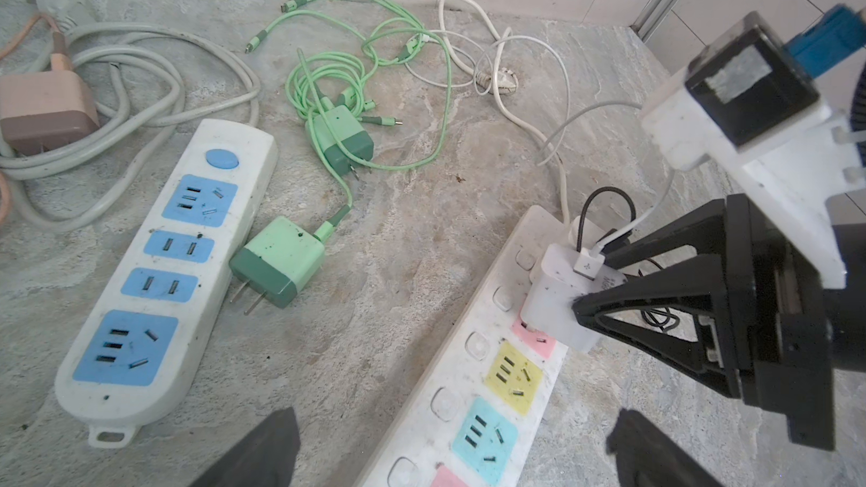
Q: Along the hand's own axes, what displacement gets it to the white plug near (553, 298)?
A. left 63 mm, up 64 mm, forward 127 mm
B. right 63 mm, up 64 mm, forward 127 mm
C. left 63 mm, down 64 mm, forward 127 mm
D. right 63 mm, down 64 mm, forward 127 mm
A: D. right 63 mm, down 64 mm, forward 127 mm
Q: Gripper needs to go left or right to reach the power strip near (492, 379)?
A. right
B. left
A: A. right
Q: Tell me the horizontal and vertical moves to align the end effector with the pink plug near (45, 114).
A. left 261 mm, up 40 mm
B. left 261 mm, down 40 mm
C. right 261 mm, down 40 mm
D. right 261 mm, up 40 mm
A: A. left 261 mm, up 40 mm
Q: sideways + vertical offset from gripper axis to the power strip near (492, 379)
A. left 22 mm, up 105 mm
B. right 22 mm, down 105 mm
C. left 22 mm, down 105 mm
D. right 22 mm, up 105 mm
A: B. right 22 mm, down 105 mm
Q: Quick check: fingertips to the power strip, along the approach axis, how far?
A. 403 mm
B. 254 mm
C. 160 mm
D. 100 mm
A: D. 100 mm
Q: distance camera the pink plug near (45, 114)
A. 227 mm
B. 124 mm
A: A. 227 mm
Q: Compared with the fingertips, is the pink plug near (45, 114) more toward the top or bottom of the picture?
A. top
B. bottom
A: A. top
